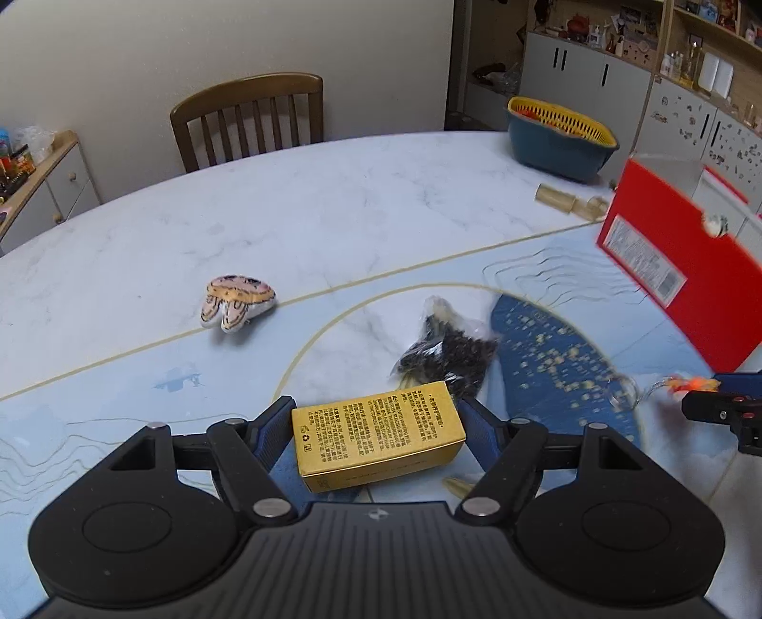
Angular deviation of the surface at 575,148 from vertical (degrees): 22 deg
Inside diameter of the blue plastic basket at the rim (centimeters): 17 cm
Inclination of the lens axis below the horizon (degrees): 47 deg
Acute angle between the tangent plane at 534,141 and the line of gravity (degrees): 21 deg
